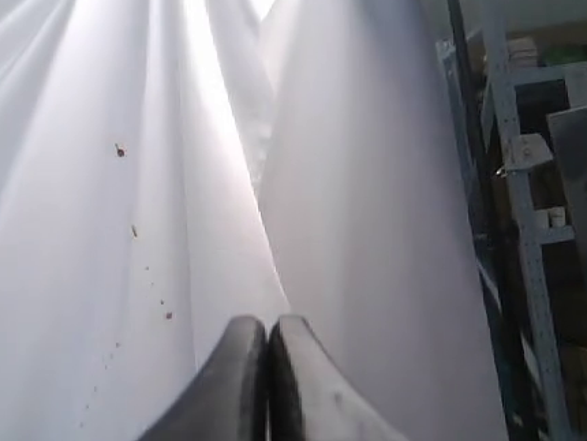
Between point <230, 90> and the metal shelf at <556, 235>, the nearer to the camera turns out to be point <230, 90>.
Judging by eye, point <421, 397> is 92.2 cm from the camera.
The 3D distance between the metal shelf at <556, 235> and point <131, 210> comes to 226.3 cm.
Seen from the camera, point <317, 234> lies at a depth of 90.1 cm.
For point <564, 302> versus point <376, 137>, closer to the camera is point <376, 137>.
The picture puts point <332, 86> at a depth of 89.7 cm.
